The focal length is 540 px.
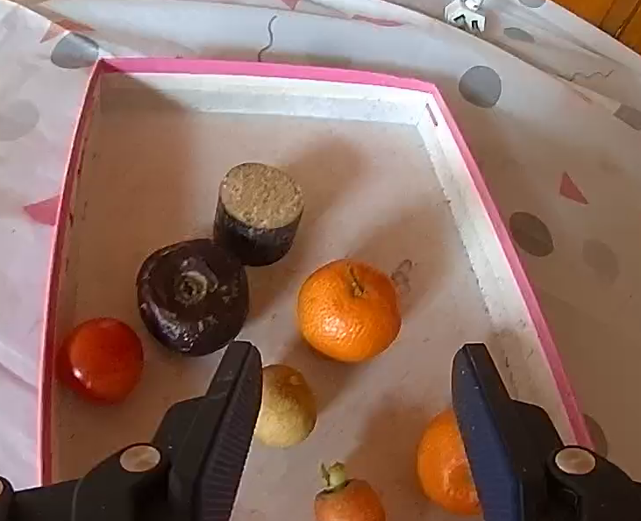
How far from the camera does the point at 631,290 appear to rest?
0.283 metres

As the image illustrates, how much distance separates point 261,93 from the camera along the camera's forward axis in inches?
10.67

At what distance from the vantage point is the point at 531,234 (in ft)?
0.922

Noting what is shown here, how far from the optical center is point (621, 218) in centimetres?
31.8

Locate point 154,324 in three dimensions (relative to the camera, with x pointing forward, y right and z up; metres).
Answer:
(0.182, -0.058, -0.023)

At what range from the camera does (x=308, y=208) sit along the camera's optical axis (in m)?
0.250

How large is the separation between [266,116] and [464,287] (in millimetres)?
135

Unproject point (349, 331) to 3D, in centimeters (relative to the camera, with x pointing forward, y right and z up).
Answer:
(18.6, 1.0, -2.5)

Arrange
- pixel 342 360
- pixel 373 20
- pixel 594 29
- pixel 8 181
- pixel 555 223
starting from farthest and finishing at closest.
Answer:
pixel 594 29
pixel 373 20
pixel 555 223
pixel 8 181
pixel 342 360

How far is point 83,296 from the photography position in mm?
198

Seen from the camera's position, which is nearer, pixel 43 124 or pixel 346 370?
pixel 346 370

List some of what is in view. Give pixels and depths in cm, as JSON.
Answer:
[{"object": "dark round fruit", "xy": [193, 296], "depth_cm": 18.6}, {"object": "pale yellowish fruit", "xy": [285, 406], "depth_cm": 17.0}, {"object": "red tomato", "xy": [103, 360], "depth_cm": 16.3}, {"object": "pink-rimmed tray", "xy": [57, 270], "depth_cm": 17.6}, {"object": "dark cut stub", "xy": [259, 213], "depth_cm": 20.8}]

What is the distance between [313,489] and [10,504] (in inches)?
5.00

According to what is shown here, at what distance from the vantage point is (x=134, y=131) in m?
0.250

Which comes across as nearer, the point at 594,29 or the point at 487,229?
the point at 487,229

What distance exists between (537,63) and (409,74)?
144 millimetres

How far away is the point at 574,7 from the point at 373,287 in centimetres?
41.3

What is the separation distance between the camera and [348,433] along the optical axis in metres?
0.193
